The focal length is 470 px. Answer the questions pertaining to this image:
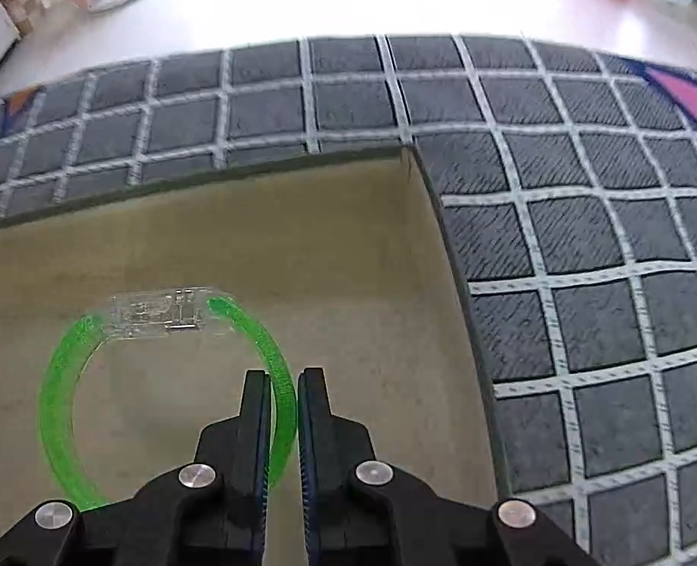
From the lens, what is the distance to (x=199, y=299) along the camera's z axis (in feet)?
0.42

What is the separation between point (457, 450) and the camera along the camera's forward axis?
143 mm

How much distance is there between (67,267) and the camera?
0.17 metres

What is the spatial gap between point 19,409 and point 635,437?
0.24 m

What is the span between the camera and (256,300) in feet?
0.55

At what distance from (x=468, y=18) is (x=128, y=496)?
1.33 metres

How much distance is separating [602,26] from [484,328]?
1434 mm

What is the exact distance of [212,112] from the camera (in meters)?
0.21

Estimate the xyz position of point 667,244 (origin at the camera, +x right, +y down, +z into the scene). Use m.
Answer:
(0.146, -0.016, 0.175)

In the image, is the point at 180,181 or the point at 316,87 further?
the point at 316,87

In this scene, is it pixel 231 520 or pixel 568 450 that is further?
pixel 568 450

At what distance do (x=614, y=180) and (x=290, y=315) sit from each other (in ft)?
0.53

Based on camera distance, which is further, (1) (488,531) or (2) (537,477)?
(2) (537,477)

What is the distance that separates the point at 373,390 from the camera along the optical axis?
6.05 inches

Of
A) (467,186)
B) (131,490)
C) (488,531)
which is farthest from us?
(467,186)

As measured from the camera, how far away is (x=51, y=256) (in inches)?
6.55

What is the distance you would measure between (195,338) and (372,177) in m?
0.09

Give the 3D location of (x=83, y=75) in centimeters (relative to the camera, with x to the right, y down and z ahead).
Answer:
(-16.2, -13.2, 23.6)

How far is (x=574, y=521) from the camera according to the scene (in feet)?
0.43

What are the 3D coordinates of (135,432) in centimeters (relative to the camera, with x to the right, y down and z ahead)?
(-7.4, 5.4, 14.7)

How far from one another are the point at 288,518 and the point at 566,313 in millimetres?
123

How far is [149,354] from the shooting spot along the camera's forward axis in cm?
15.9

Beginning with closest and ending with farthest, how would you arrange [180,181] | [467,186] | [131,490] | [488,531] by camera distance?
1. [488,531]
2. [131,490]
3. [180,181]
4. [467,186]
